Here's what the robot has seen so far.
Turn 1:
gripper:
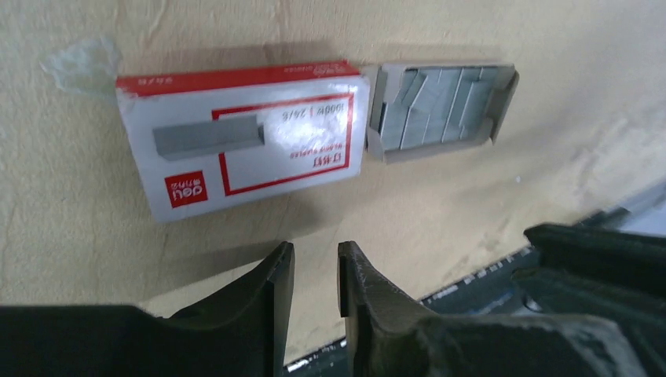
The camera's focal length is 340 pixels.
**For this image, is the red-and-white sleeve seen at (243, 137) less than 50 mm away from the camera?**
No

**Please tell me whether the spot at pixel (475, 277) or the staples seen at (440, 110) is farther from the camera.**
spot at pixel (475, 277)

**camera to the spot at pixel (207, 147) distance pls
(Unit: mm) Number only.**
91

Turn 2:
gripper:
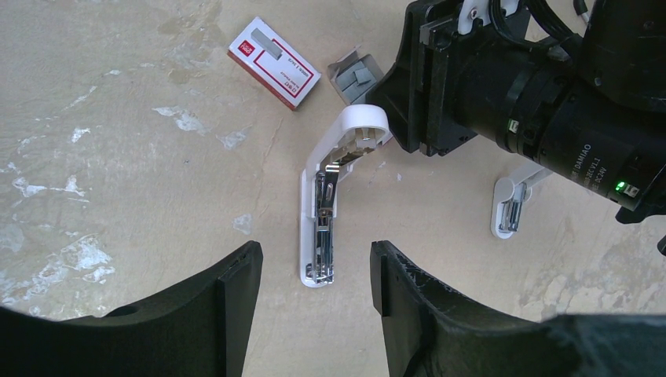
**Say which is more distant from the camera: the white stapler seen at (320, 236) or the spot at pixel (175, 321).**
white stapler seen at (320, 236)

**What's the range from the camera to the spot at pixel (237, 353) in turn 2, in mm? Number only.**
109

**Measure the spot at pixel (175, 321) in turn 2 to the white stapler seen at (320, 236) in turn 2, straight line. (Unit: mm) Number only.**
211

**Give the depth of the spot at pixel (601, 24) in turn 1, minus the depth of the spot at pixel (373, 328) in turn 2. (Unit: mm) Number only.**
-127

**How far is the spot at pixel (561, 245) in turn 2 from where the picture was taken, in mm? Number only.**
405

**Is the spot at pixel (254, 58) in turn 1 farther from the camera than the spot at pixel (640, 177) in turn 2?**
No

